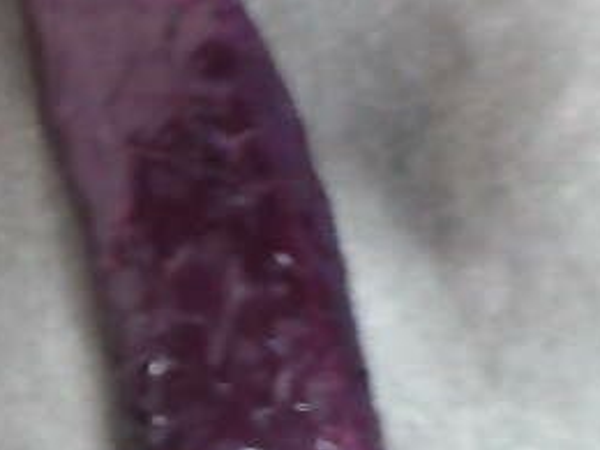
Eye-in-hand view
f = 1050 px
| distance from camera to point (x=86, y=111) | 143 millimeters |
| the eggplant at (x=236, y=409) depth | 140 millimeters |
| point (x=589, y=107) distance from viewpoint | 180 millimeters |
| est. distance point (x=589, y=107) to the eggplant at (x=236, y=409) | 83 millimeters |
